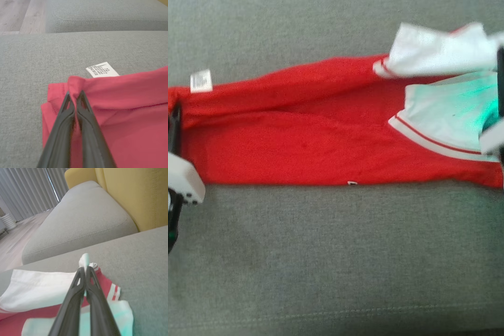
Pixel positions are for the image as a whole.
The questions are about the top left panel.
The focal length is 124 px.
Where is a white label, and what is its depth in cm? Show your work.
Position in the image: (102, 69)
Opposite edges: (86, 70), (113, 68)
Span in pixels = √((113 - 86)² + (70 - 68)²) = 27 px
Actual span ≈ 4.0 cm
Depth = focal length · actual span / span in pixels = 124 · 4.0 / 27 = 18.4 cm
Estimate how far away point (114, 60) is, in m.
0.198
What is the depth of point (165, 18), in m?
0.463
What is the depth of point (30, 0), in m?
1.569
